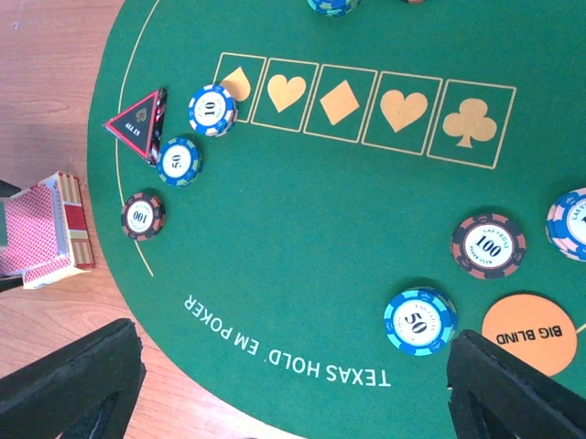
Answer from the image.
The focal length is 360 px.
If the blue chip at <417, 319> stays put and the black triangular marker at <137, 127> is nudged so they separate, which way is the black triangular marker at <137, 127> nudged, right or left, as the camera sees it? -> left
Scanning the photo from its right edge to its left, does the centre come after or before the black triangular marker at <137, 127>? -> before
